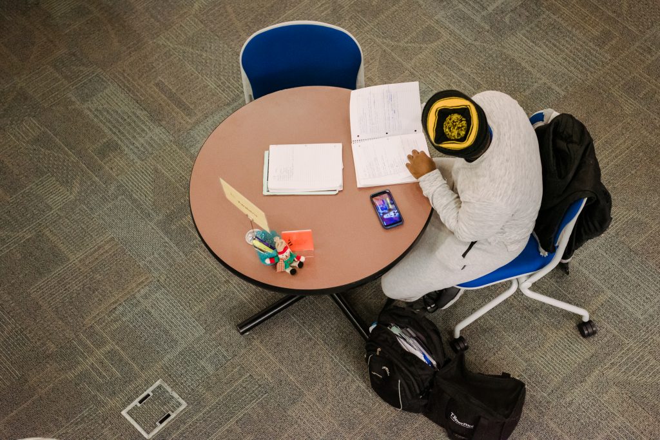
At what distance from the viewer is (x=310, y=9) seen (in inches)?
127

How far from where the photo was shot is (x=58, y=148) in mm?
2881

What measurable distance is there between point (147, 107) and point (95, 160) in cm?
39

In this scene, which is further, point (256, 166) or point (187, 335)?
point (187, 335)

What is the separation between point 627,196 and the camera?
2746 millimetres

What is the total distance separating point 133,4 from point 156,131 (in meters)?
0.90

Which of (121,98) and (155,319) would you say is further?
(121,98)

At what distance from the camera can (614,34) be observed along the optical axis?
317 cm

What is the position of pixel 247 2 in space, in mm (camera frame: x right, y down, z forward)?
(-478, -1256, 3260)

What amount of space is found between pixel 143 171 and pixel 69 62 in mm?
840

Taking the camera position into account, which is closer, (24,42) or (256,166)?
(256,166)

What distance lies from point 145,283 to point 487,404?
1.56 m

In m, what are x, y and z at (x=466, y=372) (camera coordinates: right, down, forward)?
(0.55, 0.61, 2.27)

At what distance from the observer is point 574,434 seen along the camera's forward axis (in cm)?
233

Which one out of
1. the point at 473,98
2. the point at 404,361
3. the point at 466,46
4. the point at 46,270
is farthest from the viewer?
the point at 466,46

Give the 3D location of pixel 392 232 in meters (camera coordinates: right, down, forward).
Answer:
(0.20, 0.04, 1.83)

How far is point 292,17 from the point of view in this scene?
3.21 metres

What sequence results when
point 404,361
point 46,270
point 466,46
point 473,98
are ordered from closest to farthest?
1. point 473,98
2. point 404,361
3. point 46,270
4. point 466,46

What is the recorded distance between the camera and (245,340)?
8.19 feet

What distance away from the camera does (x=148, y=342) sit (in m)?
2.49

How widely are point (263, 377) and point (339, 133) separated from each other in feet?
3.68

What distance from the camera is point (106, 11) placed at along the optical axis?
325 cm

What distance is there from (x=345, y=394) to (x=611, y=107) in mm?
2022
